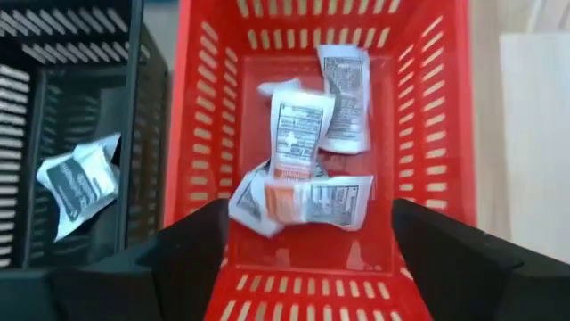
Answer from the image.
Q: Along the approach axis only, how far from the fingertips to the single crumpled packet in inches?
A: about 2.3 inches
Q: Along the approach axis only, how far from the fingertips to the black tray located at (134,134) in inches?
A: about 0.8 inches
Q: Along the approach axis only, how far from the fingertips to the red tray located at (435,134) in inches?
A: about 0.8 inches
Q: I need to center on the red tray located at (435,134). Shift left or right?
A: right
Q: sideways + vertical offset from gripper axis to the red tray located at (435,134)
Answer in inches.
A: right by 2.1 inches / up by 1.0 inches
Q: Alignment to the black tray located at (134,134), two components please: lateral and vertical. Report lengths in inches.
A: left by 2.9 inches / up by 1.0 inches
